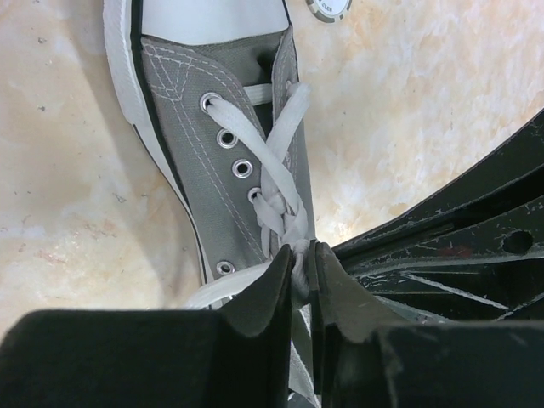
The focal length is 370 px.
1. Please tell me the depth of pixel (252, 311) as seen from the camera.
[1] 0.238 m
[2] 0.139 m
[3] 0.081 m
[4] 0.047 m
3
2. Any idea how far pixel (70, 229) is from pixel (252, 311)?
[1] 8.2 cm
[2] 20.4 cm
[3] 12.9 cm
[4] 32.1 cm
3
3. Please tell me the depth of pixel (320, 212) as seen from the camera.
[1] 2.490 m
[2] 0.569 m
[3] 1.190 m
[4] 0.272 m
4
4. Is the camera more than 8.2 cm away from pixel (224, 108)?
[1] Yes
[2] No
1
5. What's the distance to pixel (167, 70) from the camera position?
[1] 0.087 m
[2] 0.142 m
2
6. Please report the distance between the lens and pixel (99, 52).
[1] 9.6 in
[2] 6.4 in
2
